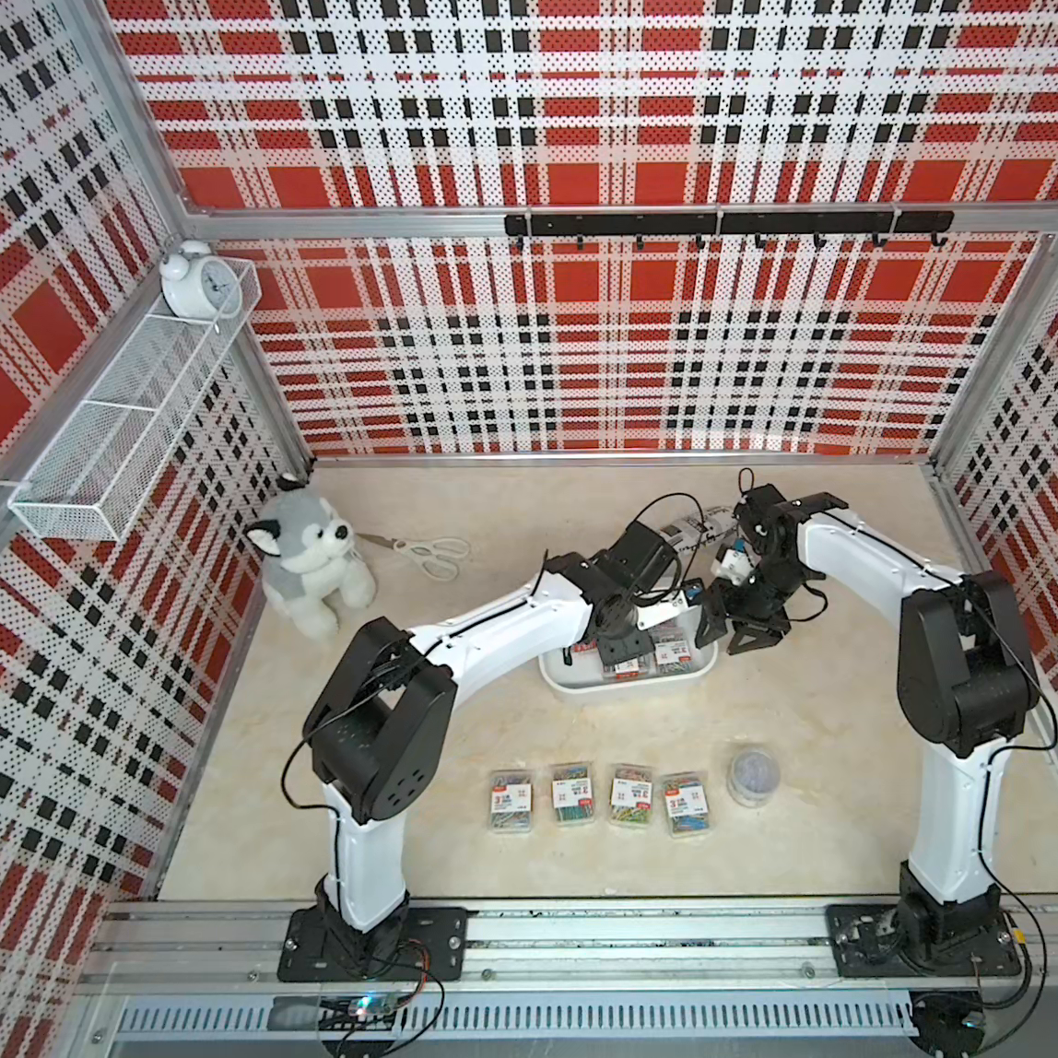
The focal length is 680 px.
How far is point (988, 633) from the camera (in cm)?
57.9
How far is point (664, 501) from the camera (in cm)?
76.4
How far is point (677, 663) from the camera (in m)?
0.95
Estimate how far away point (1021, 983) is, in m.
0.71
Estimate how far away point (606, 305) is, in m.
1.05
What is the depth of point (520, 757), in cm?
89.0
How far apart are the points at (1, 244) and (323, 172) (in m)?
0.37
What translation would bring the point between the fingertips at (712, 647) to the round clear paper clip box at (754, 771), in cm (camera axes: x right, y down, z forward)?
3.7, 14.0, -8.6
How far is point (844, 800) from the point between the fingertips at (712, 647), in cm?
25.0
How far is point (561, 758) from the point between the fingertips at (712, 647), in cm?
25.2
